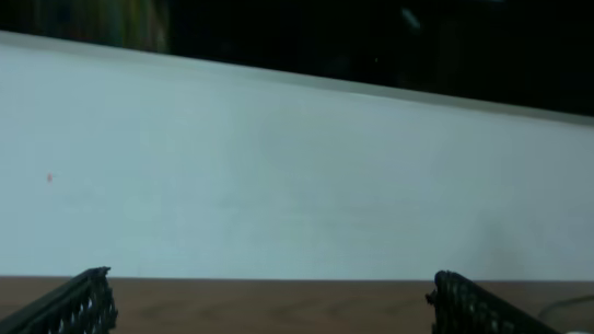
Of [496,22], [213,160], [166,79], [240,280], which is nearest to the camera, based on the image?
[166,79]

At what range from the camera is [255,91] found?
593mm

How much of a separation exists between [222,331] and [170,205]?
22.1 centimetres

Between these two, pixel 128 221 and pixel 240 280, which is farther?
pixel 240 280

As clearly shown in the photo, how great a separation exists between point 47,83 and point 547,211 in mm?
1016

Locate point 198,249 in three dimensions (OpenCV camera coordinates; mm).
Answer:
(-175, 145, 623)

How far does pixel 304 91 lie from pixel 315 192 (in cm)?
18.3

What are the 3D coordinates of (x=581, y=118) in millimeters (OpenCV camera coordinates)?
(630, -107, 806)

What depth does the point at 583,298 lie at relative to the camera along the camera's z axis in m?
0.806

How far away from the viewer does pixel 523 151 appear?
2.523 ft

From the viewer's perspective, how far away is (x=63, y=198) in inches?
21.61

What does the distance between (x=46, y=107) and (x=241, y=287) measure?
42.6cm

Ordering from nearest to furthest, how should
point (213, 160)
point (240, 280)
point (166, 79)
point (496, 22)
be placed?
point (166, 79) < point (213, 160) < point (240, 280) < point (496, 22)

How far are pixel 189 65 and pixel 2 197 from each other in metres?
0.354

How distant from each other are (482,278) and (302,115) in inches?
22.26

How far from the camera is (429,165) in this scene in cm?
71.4

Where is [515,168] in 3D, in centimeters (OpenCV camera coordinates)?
(46.6, 0.2, 77.3)

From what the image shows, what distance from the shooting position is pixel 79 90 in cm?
52.4

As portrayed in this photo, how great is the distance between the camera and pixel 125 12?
555 millimetres

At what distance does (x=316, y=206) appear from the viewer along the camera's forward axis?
66.7 cm

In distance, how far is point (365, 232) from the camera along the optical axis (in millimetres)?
707

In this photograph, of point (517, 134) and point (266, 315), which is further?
point (517, 134)

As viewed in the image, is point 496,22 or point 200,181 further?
point 496,22
